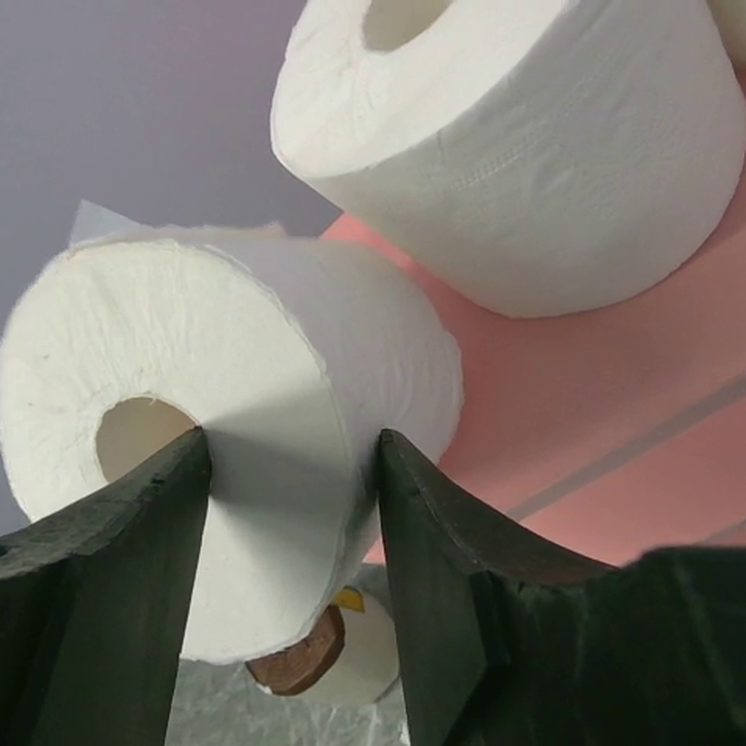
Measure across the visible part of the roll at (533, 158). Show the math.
True size ~ 13.8 cm
Edges: (280, 158), (743, 158)
Size in pixels = 743 - 280 = 463 px
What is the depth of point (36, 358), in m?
0.153
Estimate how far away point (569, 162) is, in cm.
14.9
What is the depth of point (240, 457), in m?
0.139
